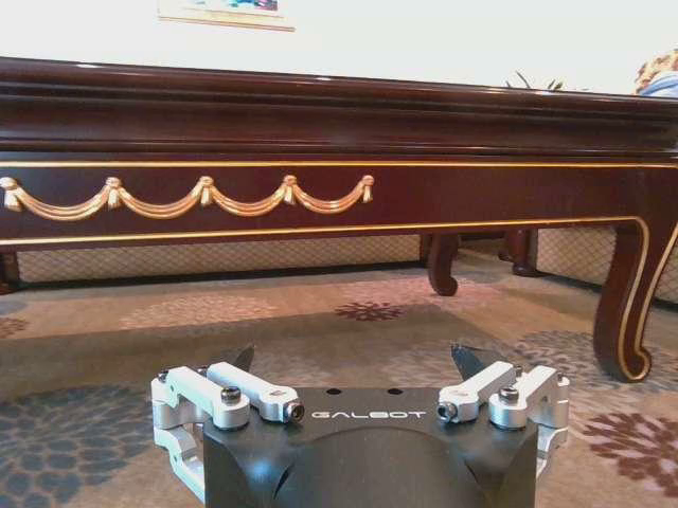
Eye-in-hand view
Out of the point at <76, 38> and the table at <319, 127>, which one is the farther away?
the point at <76, 38>

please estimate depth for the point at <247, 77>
0.518 metres

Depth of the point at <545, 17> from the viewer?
2.912 metres

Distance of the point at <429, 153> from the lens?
0.622 metres

